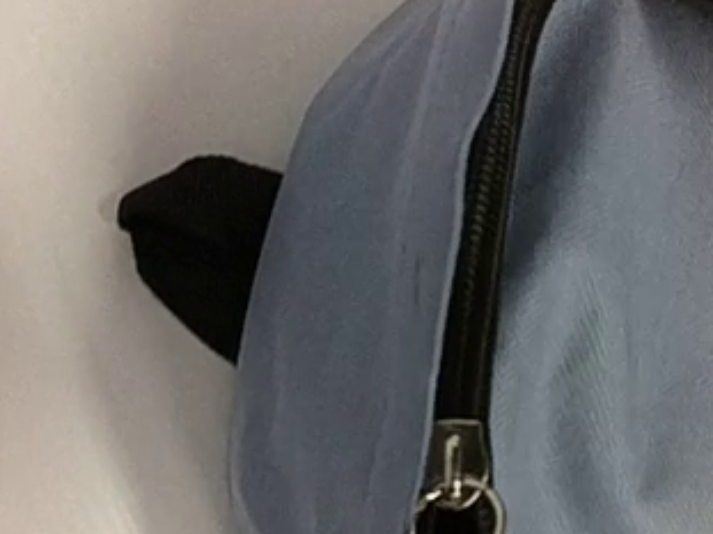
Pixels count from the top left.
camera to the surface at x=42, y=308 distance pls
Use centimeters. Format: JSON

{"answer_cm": 18.6}

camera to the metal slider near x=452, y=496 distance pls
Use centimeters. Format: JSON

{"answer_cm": 8.8}

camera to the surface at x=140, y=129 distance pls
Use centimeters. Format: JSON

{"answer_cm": 19.8}

